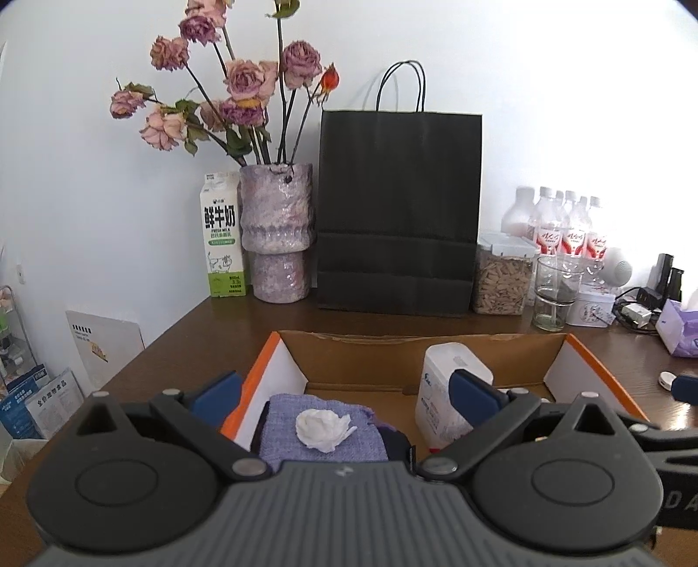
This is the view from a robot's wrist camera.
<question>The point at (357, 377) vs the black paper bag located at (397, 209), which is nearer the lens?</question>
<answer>The point at (357, 377).</answer>
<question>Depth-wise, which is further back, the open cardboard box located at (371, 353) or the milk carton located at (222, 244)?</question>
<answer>The milk carton.</answer>
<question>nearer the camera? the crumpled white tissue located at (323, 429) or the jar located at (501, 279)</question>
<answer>The crumpled white tissue.</answer>
